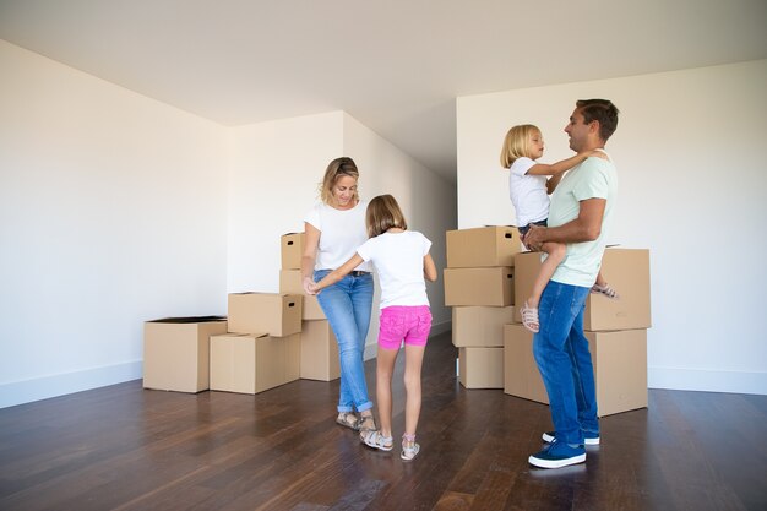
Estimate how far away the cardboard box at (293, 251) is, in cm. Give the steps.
Edges: (292, 232), (292, 270)
True span ≈ 27.7 cm
Span in the image = 270 - 232 = 38 px
Focal length ≈ 500 px
Depth = focal length · true span / span in the image = 500 · 27.7 / 38 = 364.5 cm
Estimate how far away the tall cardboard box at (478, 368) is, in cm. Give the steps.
Edges: (458, 368), (503, 368)
True span ≈ 30.0 cm
Span in the image = 503 - 458 = 45 px
Depth = focal length · true span / span in the image = 500 · 30.0 / 45 = 333.3 cm
